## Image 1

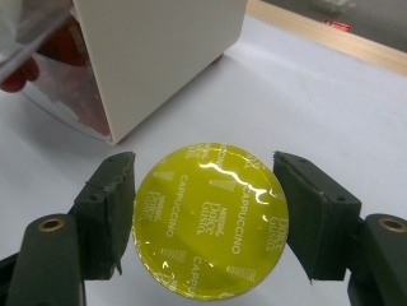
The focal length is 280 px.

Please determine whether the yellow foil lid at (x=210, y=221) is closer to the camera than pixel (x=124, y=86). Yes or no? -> yes
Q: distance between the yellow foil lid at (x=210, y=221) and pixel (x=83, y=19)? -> The vector from the yellow foil lid at (x=210, y=221) to pixel (x=83, y=19) has a length of 0.094 m.
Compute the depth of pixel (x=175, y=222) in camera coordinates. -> In this image, the depth of pixel (x=175, y=222) is roughly 0.088 m.
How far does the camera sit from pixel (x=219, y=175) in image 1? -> The distance between the lens and pixel (x=219, y=175) in image 1 is 0.092 m.
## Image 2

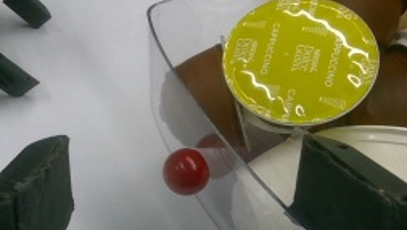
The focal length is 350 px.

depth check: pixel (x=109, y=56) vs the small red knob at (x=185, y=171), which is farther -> Between the small red knob at (x=185, y=171) and pixel (x=109, y=56), the one that lies farther from the camera is pixel (x=109, y=56).
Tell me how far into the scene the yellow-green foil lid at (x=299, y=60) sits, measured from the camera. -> The picture puts the yellow-green foil lid at (x=299, y=60) at a depth of 0.132 m.
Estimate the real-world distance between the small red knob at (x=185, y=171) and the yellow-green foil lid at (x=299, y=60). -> The small red knob at (x=185, y=171) and the yellow-green foil lid at (x=299, y=60) are 0.057 m apart.
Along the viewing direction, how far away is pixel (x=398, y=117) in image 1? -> The distance from the camera to pixel (x=398, y=117) in image 1 is 0.241 m.
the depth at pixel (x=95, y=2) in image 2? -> The estimated depth of pixel (x=95, y=2) in image 2 from the camera is 0.386 m.
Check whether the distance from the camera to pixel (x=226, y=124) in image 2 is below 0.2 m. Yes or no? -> yes
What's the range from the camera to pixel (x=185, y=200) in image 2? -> The range from the camera to pixel (x=185, y=200) in image 2 is 0.250 m.
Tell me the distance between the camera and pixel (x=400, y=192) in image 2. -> The depth at pixel (x=400, y=192) in image 2 is 0.073 m.
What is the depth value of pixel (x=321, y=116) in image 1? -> Pixel (x=321, y=116) in image 1 lies at roughly 0.234 m from the camera.
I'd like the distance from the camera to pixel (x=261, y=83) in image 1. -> Looking through the camera, pixel (x=261, y=83) in image 1 is about 0.250 m away.
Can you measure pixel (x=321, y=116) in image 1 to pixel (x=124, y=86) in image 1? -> The distance separating pixel (x=321, y=116) in image 1 and pixel (x=124, y=86) in image 1 is roughly 0.162 m.
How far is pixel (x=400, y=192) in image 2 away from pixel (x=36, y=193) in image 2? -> The Euclidean distance from pixel (x=400, y=192) in image 2 to pixel (x=36, y=193) in image 2 measures 0.072 m.
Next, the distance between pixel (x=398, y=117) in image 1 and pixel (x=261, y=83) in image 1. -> The actual distance between pixel (x=398, y=117) in image 1 and pixel (x=261, y=83) in image 1 is close to 0.114 m.
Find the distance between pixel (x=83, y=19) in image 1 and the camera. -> From the look of it, pixel (x=83, y=19) in image 1 is 0.109 m from the camera.
